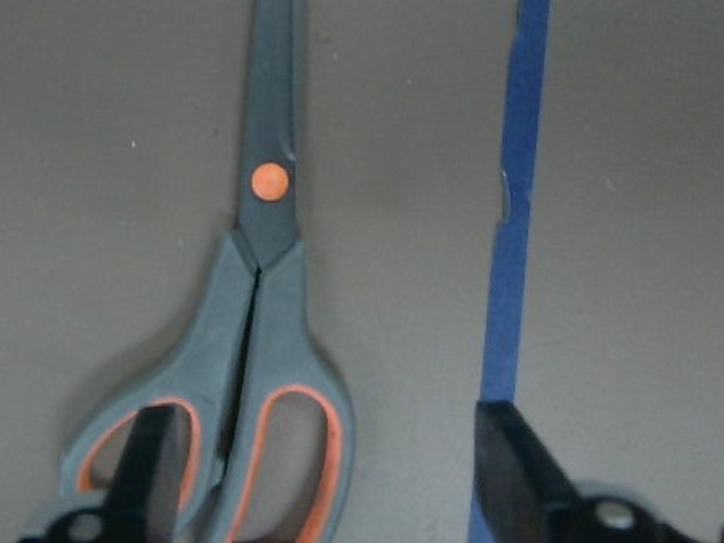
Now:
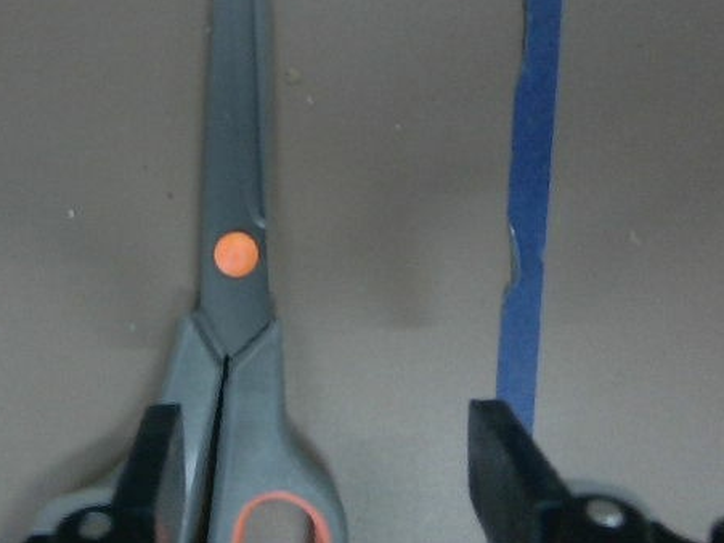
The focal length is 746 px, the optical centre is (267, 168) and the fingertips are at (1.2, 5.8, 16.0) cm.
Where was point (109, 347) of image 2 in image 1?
[160, 258]
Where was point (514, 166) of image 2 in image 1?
[507, 118]
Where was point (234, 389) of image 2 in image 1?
[264, 295]
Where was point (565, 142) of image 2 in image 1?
[551, 98]
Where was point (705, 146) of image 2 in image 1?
[670, 109]
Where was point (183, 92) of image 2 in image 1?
[231, 46]
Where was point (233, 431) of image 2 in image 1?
[262, 331]
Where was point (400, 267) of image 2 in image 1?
[407, 200]
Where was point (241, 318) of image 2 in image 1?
[272, 236]
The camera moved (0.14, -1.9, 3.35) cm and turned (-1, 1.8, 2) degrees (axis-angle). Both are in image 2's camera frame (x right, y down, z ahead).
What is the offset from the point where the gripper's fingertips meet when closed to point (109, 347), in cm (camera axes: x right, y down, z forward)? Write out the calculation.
Match in image 1: (160, 258)
Lens distortion: small
With the camera's turn undone = (160, 258) rotated by (1, -1.8, -2) degrees = (139, 249)
Parallax in y = 249 - 347 = -98 px
Pixels from centre = 249 - 168 = 81 px
Depth = (focal length · move down - pixels from centre · move ahead) / parallax = (746 · (-1.9) - 81 · 3.35) / (-98) = (-1417.4 - 271.35) / (-98) = -1688.75 / (-98) = 17.2 cm
Right of the camera = (x - centre x) · depth / focal length = (109 - 267) · 17.2 / 746 = -3.6 cm
Down from the camera = (y - centre y) · depth / focal length = (347 - 168) · 17.2 / 746 = 4.1 cm
Offset = (right, down, depth) - fingertips = (-3.6, 4.1, 17.2) - (1.2, 5.8, 16.0) = (-4.8, -1.7, 1.2) cm
If I closed now, would that point be between the fingertips? maybe
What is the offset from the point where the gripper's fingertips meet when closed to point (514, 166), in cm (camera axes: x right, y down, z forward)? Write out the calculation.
Match in image 1: (507, 118)
Lens distortion: small
With the camera's turn undone = (507, 118) rotated by (1, -1.8, -2) degrees = (480, 98)
Parallax in y = 98 - 166 = -68 px
Pixels from centre = 98 - 168 = -70 px
Depth = (focal length · move down - pixels from centre · move ahead) / parallax = (746 · (-1.9) - (-70) · 3.35) / (-68) = (-1417.4 - (-234.5)) / (-68) = -1182.9 / (-68) = 17.4 cm
Right of the camera = (x - centre x) · depth / focal length = (514 - 267) · 17.4 / 746 = 5.8 cm
Down from the camera = (y - centre y) · depth / focal length = (166 - 168) · 17.4 / 746 = 0.0 cm
Offset = (right, down, depth) - fingertips = (5.8, 0.0, 17.4) - (1.2, 5.8, 16.0) = (4.6, -5.8, 1.4) cm
If I closed now, would that point be between the fingertips? no
